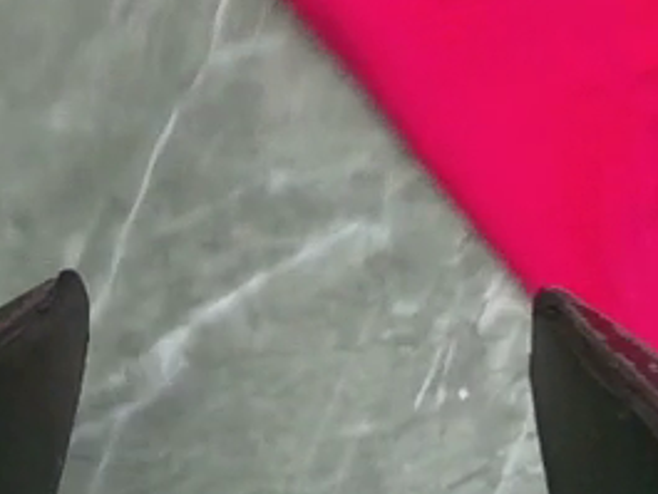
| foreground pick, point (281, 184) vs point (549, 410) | point (549, 410) |
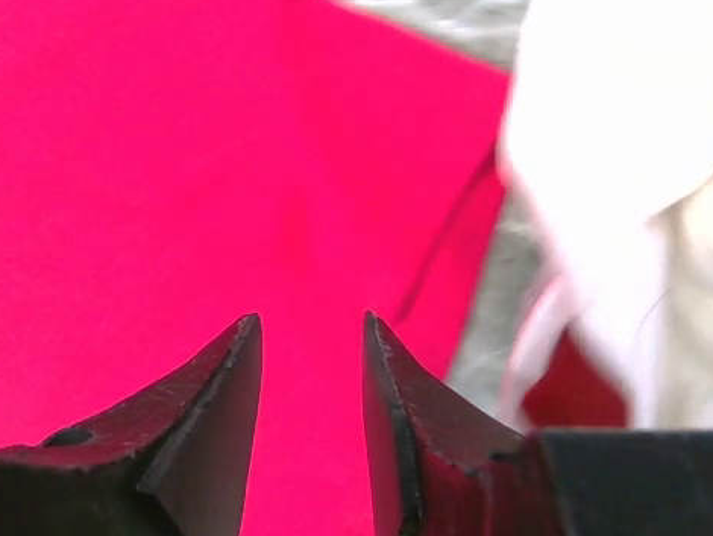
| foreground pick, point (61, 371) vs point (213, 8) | point (213, 8) |
